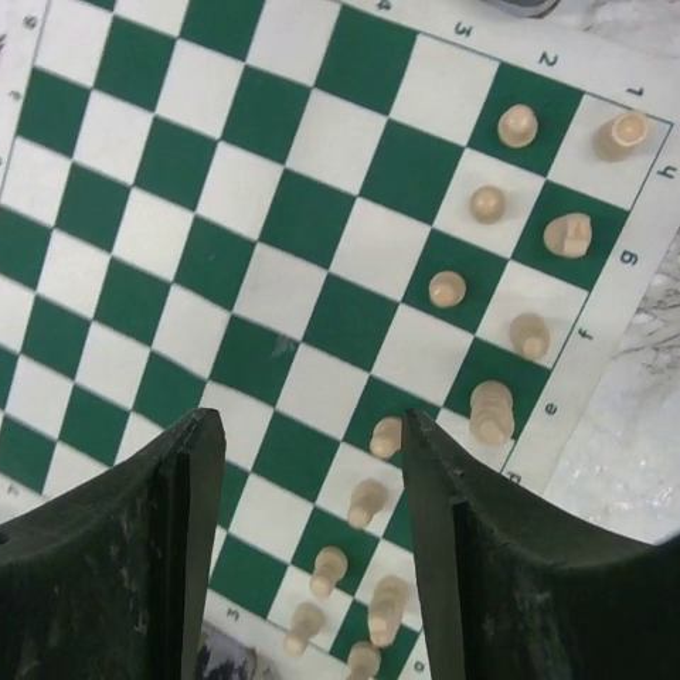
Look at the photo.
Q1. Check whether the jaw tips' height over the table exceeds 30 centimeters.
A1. no

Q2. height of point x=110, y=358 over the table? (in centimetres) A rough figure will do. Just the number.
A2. 0

